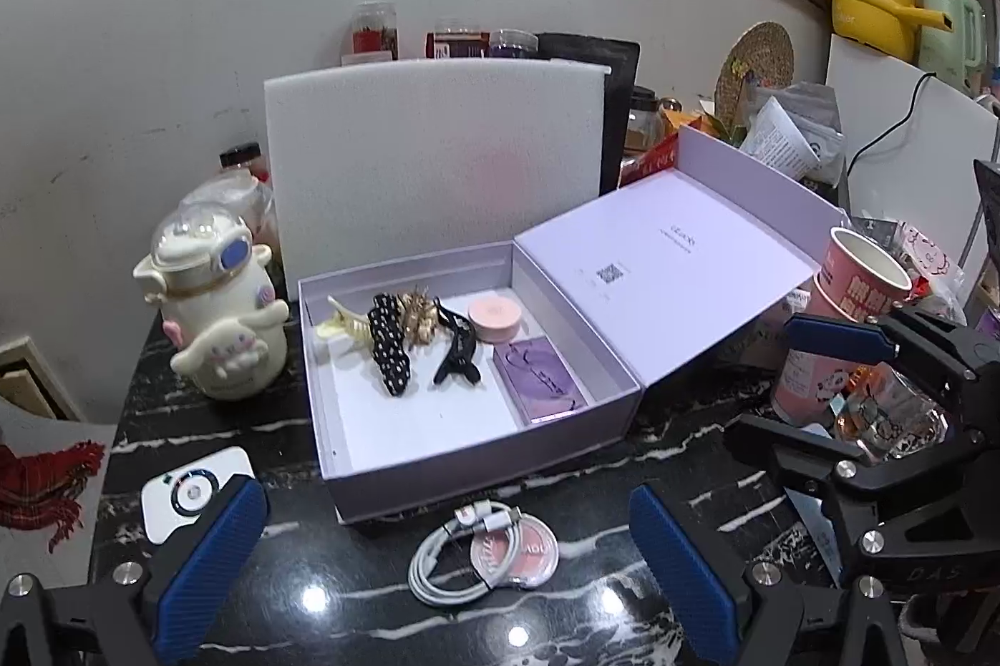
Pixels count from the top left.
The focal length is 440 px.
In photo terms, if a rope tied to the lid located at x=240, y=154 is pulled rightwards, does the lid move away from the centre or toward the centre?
toward the centre
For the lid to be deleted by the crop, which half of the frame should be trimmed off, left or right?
left
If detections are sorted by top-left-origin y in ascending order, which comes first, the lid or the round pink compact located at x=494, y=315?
the lid
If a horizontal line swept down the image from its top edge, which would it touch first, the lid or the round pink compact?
the lid
